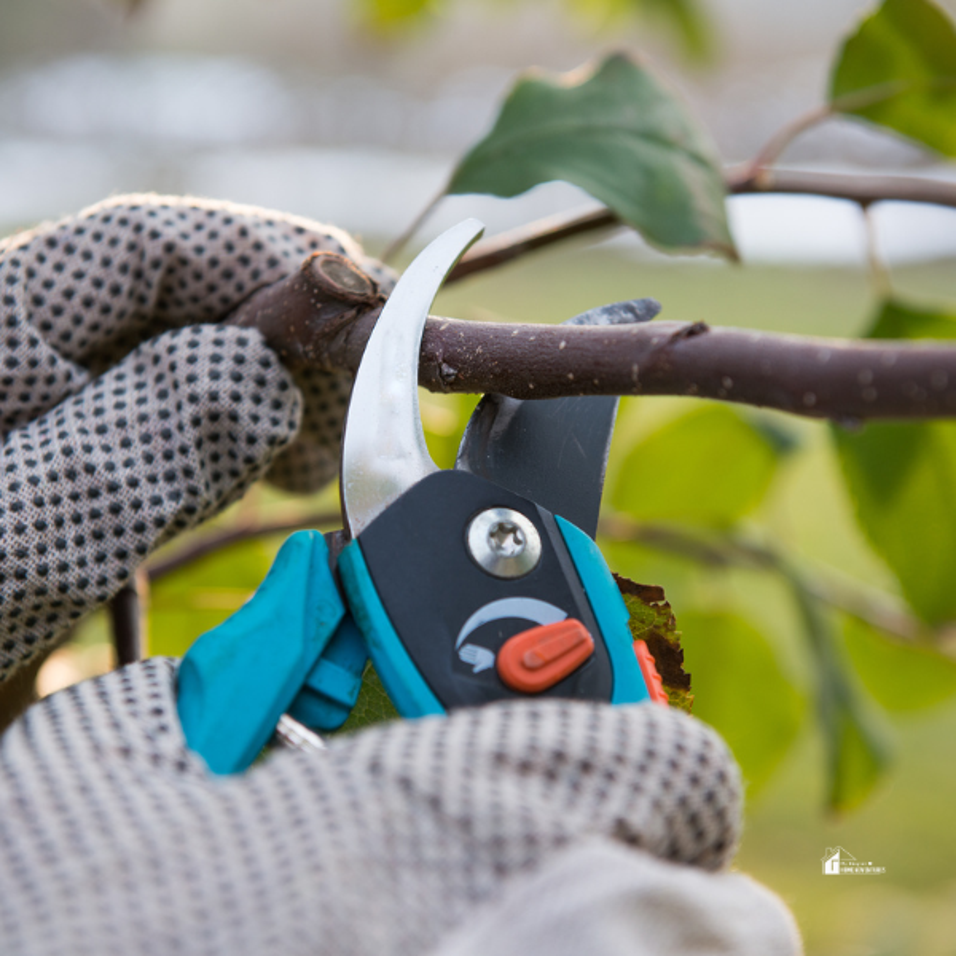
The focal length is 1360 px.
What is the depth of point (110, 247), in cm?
31.8
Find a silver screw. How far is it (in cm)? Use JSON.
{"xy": [504, 542], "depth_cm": 26.3}
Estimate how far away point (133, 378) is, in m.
0.314
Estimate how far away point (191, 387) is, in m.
0.303
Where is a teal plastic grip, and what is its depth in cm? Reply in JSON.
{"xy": [260, 655], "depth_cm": 24.8}
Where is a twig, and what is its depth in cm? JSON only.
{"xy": [681, 367], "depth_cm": 24.8}
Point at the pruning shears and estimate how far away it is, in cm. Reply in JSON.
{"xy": [427, 564], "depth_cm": 25.9}
